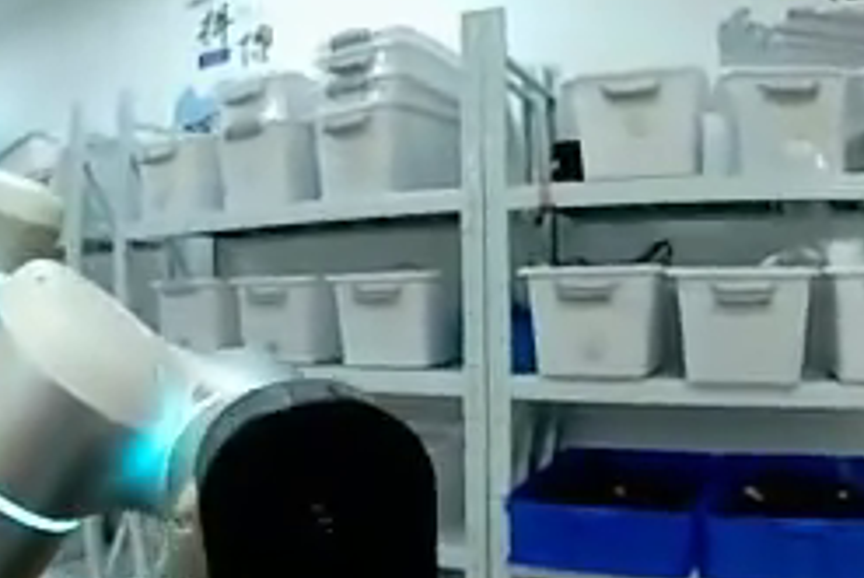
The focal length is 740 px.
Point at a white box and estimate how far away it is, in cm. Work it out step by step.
Location: (596, 313)
Opposite edges: (536, 322), (659, 322)
Size in the image = 659 - 536 = 123 px
Actual size ~ 25.4 cm
Depth = focal length * actual size / size in the image = 740 * 25.4 / 123 = 152.8 cm
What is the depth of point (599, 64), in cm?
203.0
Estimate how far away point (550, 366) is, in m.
1.570
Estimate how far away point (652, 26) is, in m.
1.961
